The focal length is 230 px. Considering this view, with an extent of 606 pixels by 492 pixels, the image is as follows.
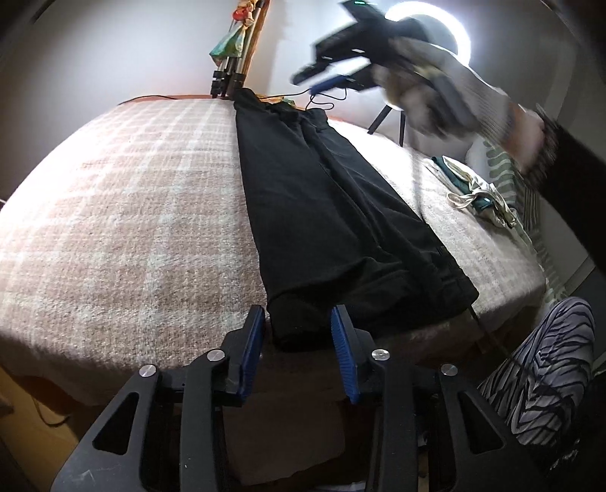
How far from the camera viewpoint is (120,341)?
87 millimetres

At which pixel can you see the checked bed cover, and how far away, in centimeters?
[124, 227], 13.5 centimeters

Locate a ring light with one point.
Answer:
(447, 34)

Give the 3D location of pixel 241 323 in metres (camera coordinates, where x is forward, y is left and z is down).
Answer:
(0.119, 0.031, 0.039)

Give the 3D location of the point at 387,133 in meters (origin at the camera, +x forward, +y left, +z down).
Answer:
(0.708, -0.313, -0.422)

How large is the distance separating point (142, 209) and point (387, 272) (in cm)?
19.3

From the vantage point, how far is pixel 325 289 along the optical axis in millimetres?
137

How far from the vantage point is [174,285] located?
0.120 m

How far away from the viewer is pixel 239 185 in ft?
0.672

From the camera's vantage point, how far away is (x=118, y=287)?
0.106m

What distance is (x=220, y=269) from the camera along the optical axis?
13.8 centimetres

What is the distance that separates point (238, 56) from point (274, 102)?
0.162m

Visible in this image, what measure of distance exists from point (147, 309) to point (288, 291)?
8.0 centimetres

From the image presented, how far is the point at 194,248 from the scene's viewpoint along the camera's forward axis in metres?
0.142

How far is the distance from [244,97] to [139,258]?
45.3 cm

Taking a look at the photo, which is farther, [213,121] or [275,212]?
[213,121]

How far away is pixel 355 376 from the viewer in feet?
0.217

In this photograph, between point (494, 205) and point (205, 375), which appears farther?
point (494, 205)

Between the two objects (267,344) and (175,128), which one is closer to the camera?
(267,344)
